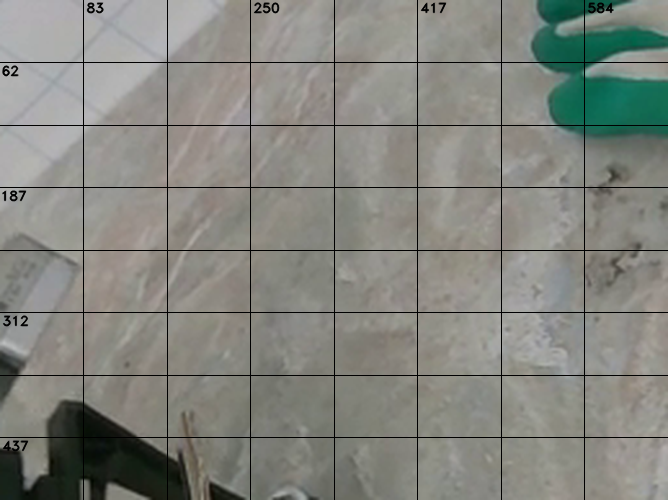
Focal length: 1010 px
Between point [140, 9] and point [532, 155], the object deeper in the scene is point [140, 9].
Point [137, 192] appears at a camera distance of 0.63 m.
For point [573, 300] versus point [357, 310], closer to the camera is point [573, 300].
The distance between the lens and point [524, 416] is 0.31 m.
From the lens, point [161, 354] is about 0.50 m away.
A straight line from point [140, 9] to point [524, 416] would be 0.51 m long.
